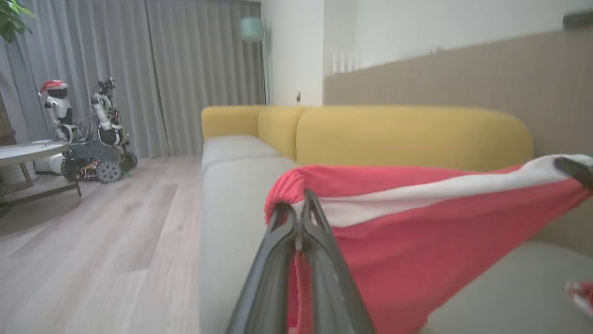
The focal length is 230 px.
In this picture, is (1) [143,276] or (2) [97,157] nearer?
(1) [143,276]

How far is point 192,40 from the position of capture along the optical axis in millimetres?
2902

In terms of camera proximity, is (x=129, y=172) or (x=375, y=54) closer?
(x=375, y=54)

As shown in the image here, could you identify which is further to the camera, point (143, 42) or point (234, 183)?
point (143, 42)

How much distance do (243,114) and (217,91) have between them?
0.96m

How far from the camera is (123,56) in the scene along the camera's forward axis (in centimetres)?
269.1

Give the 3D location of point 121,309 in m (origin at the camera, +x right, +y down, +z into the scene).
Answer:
(-0.629, 0.475, 0.784)

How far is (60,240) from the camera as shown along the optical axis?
3.867 feet

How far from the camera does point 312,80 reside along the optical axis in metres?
1.86

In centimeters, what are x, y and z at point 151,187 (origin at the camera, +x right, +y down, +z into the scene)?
(-127.2, 9.1, 197.5)

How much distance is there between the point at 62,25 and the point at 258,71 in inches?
90.81

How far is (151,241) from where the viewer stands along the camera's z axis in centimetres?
119.1

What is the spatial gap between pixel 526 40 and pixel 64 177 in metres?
3.36

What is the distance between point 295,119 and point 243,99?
2.09m

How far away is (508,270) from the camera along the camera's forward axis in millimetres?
443

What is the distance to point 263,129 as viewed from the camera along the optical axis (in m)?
2.29

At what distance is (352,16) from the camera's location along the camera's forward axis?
164.4cm

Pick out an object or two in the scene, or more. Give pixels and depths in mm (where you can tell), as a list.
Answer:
- grey sofa seat [241, 185]: 966 mm
- garment [417, 241]
